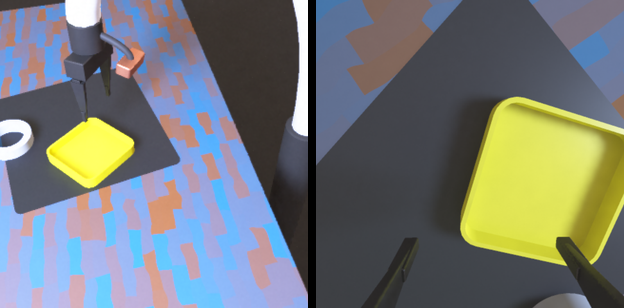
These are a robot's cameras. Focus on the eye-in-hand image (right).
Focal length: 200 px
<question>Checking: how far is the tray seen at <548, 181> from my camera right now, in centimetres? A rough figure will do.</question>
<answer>20 centimetres.</answer>
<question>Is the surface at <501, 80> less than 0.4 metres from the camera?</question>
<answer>Yes.</answer>
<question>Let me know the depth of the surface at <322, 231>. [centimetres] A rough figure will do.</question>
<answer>21 centimetres.</answer>
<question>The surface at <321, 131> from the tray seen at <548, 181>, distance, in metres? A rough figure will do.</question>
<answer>0.23 metres.</answer>
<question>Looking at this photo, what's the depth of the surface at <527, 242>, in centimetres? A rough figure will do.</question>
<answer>22 centimetres.</answer>
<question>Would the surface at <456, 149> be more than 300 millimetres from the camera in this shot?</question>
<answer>No.</answer>
